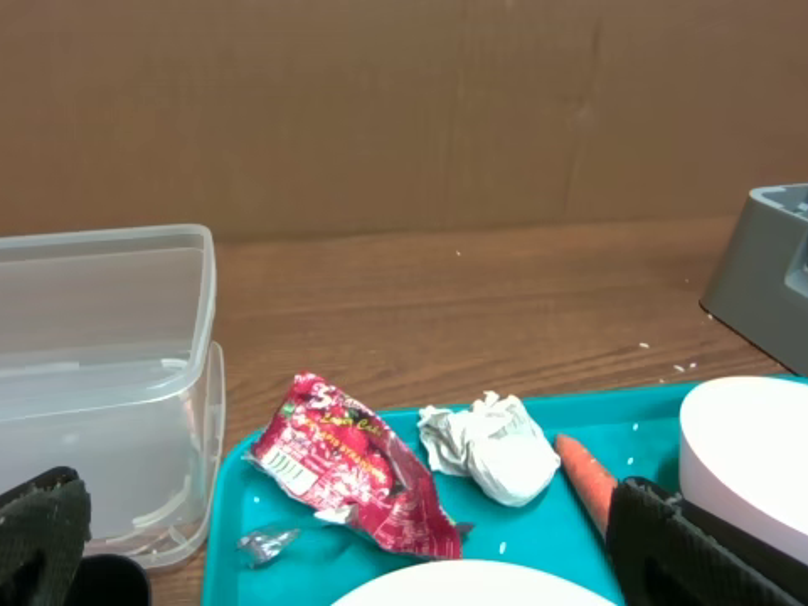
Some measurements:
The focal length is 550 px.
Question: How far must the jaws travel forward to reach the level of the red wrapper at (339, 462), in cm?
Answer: roughly 16.5 cm

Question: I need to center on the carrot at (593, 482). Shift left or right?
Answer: right

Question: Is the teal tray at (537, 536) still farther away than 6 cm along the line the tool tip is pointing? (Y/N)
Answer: Y

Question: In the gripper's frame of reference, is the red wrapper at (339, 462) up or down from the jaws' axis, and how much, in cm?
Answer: down by 14.2 cm

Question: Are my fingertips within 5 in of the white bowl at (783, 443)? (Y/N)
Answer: N

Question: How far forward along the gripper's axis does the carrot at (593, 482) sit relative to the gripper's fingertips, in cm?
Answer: roughly 14.6 cm

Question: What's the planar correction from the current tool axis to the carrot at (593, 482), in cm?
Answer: right by 12.9 cm; down by 13.8 cm

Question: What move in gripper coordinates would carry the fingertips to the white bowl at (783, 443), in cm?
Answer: right by 22.2 cm; down by 11.3 cm; forward by 14.7 cm

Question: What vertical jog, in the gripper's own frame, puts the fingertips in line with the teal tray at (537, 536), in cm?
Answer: down by 15.6 cm

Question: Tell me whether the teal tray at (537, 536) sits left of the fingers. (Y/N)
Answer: N

